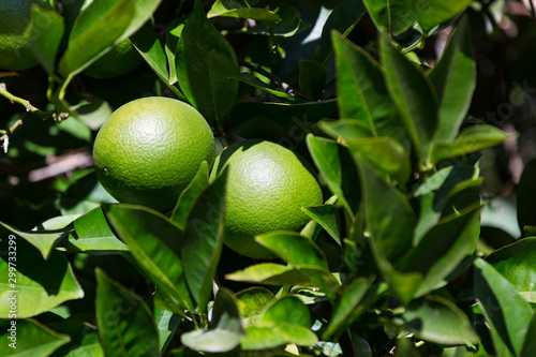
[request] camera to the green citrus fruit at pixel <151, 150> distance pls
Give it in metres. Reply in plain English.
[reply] Looking through the camera, the green citrus fruit at pixel <151, 150> is about 0.499 metres away.
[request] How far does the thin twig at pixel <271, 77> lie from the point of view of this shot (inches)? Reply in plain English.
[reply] Relative to the camera, the thin twig at pixel <271, 77> sits at a depth of 23.0 inches.
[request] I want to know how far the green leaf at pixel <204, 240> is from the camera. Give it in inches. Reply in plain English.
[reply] Measured from the camera, the green leaf at pixel <204, 240> is 17.2 inches away.
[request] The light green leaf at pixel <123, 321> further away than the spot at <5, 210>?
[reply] No.
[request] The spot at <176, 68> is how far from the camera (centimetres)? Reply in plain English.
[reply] The depth of the spot at <176, 68> is 53.3 centimetres.
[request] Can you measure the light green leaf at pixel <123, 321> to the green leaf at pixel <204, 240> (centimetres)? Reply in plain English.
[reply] The actual distance between the light green leaf at pixel <123, 321> and the green leaf at pixel <204, 240> is close to 6.2 centimetres.
